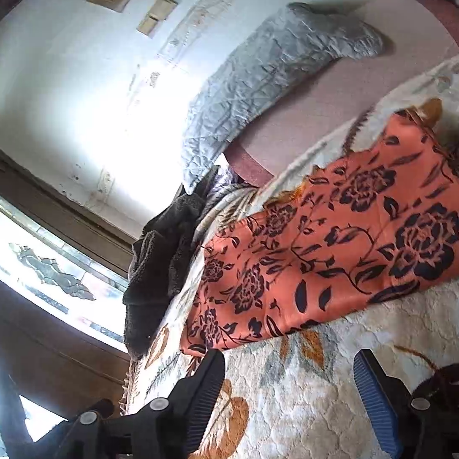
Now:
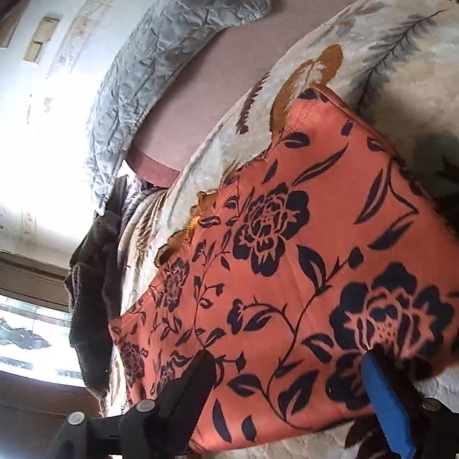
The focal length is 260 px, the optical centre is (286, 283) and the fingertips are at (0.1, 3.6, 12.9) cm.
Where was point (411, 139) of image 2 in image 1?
out of view
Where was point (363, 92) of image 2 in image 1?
[457, 146]
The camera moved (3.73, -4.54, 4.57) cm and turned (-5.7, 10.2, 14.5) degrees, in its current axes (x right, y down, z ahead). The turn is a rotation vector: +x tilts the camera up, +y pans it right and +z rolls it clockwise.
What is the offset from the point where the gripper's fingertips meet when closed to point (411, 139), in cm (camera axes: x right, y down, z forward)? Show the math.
In image 1: out of view, so can't triangulate
Estimated depth ≈ 14.7 cm
Right of the camera ≈ 8.8 cm
Down from the camera ≈ -10.1 cm
From the fingertips = (right, down, depth) - fingertips = (8.8, -10.1, 14.7) - (0.1, 3.6, 12.9) = (8.7, -13.7, 1.8) cm
Would closing now pinch that exact spot? no
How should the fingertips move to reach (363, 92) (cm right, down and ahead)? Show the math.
In image 1: (457, 146)
Lens distortion: too large to triangulate
Estimated depth ≈ 19.1 cm
Right of the camera ≈ 7.3 cm
Down from the camera ≈ -18.3 cm
From the fingertips = (right, down, depth) - fingertips = (7.3, -18.3, 19.1) - (0.1, 3.6, 12.9) = (7.2, -21.9, 6.2) cm
Would closing now pinch that exact spot? no
